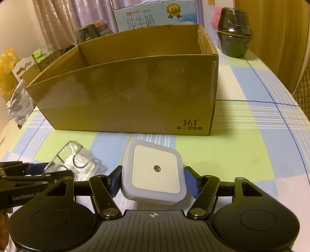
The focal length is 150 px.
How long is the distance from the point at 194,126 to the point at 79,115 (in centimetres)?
19.3

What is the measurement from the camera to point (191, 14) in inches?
14.59

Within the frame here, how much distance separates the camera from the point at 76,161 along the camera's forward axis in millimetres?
201

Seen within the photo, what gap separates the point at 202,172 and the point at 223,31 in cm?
44.2

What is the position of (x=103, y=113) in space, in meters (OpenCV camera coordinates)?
(-0.080, -0.020, 0.220)

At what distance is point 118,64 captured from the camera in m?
0.154

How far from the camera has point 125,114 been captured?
21.4 cm

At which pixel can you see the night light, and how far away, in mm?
(154,173), 116 mm

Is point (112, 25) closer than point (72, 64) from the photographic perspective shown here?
No

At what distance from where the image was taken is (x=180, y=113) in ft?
0.640

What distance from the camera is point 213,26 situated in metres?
0.427

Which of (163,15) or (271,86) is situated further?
(163,15)

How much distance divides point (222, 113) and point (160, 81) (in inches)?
5.78

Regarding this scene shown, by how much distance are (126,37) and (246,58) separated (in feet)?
1.332

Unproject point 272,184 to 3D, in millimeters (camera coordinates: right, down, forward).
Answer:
(161, 77, 142)

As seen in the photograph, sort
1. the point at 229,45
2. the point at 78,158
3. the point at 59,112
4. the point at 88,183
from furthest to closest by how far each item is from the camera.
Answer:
the point at 229,45 → the point at 59,112 → the point at 78,158 → the point at 88,183

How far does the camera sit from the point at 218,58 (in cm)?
13.1

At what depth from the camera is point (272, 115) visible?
0.736 feet
